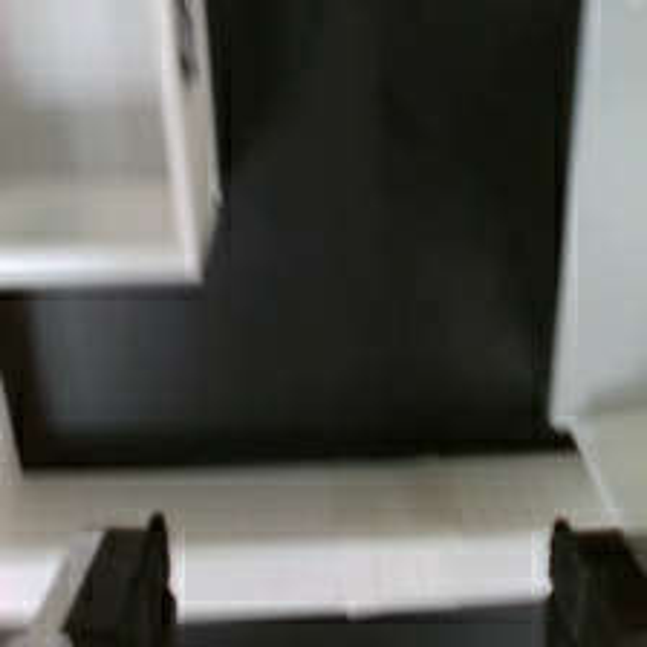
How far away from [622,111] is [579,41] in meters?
0.03

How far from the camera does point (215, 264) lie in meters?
0.20

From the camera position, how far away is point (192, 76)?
0.16 m

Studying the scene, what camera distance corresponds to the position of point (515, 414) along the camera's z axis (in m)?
0.22

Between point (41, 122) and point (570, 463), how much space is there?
24.8cm

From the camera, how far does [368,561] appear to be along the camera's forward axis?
197 mm

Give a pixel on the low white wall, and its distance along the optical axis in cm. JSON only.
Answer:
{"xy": [348, 506], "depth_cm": 20.6}

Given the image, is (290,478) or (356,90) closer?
(356,90)

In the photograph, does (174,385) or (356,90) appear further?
(174,385)

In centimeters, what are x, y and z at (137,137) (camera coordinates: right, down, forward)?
(-7.5, -4.0, 18.1)

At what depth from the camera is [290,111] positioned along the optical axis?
181 millimetres

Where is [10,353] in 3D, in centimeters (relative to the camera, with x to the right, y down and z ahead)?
(-14.1, 0.9, 20.2)

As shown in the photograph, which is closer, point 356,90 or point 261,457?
point 356,90

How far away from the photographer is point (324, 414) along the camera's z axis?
0.22 metres

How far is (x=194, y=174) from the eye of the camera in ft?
0.52

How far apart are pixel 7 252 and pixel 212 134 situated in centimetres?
7.6

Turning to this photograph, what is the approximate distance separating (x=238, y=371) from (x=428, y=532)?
3.70 inches

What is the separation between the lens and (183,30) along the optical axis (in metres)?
0.15
